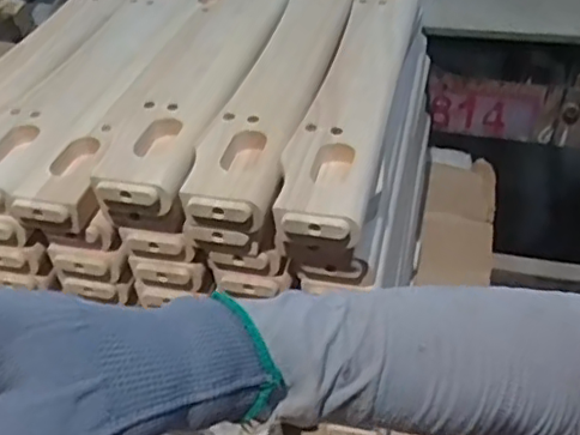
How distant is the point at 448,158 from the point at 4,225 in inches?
29.66

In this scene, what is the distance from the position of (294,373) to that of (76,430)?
0.081m

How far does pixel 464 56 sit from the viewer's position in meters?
1.056

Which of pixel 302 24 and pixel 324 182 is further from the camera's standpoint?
pixel 302 24

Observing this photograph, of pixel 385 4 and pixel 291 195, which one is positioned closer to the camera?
pixel 291 195

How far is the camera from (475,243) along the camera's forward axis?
997 millimetres

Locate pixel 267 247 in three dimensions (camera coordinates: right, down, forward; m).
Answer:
(-0.018, 0.024, 0.547)

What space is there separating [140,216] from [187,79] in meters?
0.169

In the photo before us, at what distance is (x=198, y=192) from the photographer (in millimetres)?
518

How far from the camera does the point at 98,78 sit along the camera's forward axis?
72.2cm

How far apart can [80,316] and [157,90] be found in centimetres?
46.1

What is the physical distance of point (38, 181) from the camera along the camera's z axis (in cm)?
58.7

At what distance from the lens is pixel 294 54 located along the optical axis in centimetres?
69.5

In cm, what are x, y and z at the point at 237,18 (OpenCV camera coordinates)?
(-5.8, -22.0, 75.4)

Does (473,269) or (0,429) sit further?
(473,269)

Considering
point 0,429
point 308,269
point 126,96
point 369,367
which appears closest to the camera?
point 0,429

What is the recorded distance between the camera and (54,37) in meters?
0.812

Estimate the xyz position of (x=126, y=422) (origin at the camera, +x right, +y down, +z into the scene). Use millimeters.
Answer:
(-51, 65, 220)

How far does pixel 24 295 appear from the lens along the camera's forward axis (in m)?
0.230

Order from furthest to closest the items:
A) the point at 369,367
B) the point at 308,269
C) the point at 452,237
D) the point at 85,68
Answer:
the point at 452,237
the point at 85,68
the point at 308,269
the point at 369,367

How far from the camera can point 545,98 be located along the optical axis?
1.062 meters

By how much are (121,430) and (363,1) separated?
2.227 ft

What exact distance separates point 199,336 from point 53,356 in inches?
2.01
